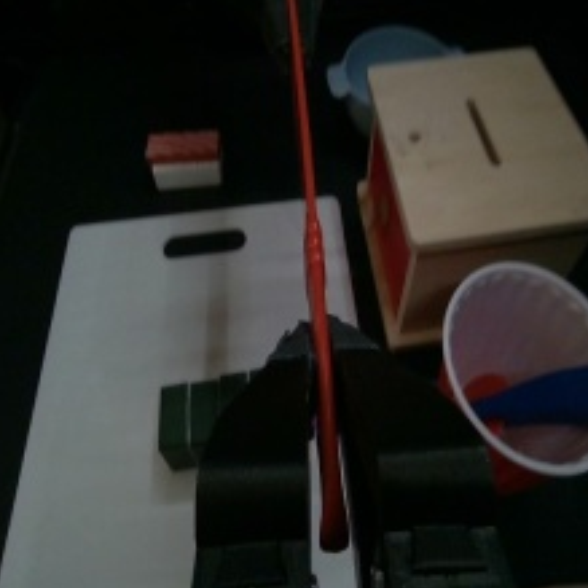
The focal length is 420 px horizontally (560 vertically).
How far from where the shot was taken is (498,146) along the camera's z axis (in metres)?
0.289

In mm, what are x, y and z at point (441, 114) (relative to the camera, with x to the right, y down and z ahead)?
(108, -99, 304)

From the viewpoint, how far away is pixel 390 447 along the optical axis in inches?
2.95

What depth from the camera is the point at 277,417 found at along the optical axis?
0.086m

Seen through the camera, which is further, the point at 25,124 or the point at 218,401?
the point at 25,124

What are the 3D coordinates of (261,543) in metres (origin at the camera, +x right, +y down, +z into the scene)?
(-0.005, 0.032, 0.071)

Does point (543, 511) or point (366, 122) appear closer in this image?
point (543, 511)

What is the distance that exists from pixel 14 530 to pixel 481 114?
0.398 m

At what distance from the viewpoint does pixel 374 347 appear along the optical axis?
0.112 meters

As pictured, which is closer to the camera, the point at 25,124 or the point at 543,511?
the point at 543,511

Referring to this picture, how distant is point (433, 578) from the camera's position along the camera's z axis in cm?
6.7

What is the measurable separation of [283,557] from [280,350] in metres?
0.050

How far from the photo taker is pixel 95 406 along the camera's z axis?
32.5 centimetres

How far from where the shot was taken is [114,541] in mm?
285

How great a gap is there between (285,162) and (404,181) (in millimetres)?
185

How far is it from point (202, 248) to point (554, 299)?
28.0cm

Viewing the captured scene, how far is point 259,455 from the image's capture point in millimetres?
76

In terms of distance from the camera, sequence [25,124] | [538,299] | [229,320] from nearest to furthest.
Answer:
[538,299] < [229,320] < [25,124]

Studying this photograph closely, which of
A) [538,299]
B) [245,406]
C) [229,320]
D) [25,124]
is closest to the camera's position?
[245,406]

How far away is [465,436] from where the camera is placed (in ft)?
0.247

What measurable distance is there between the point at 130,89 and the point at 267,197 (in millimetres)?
216

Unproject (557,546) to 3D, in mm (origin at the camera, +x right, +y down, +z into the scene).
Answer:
(180, 129, 282)

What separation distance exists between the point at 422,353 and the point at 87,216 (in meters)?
0.330
